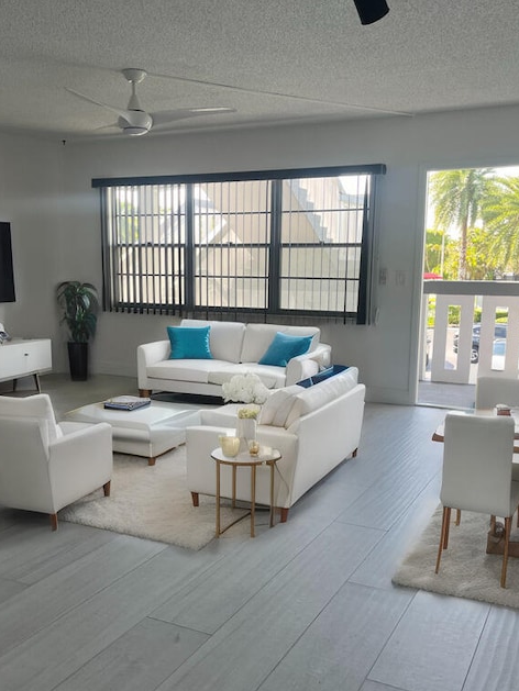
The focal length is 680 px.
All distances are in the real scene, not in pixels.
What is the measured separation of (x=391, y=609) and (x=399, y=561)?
0.50m

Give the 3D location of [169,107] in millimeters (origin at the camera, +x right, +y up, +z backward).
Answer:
(-865, 2288, -6642)

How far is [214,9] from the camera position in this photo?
13.0ft

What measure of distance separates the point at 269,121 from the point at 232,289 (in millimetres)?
1929

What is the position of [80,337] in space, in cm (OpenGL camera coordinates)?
(-228, 10, -861)

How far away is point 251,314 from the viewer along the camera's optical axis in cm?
811

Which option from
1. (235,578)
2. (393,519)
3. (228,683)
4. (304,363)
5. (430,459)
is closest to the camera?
(228,683)

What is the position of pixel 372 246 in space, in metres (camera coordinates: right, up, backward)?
(1.19, 1.04, -7.35)

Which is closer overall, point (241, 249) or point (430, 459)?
point (430, 459)

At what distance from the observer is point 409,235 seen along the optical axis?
23.7 feet

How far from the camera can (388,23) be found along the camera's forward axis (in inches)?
168

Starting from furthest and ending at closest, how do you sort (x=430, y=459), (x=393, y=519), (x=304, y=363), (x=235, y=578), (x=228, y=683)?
(x=304, y=363)
(x=430, y=459)
(x=393, y=519)
(x=235, y=578)
(x=228, y=683)

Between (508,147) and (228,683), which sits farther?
(508,147)

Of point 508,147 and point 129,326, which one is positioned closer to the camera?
point 508,147

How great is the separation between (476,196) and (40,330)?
9012 millimetres

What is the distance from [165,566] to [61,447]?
0.93 meters

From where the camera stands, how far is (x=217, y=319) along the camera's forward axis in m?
8.32

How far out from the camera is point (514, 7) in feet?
13.0

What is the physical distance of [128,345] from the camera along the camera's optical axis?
348 inches

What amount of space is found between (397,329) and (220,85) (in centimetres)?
314

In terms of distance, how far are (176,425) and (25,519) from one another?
1.60 metres

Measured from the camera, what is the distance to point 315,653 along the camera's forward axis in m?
2.67

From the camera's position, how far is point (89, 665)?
2.54m
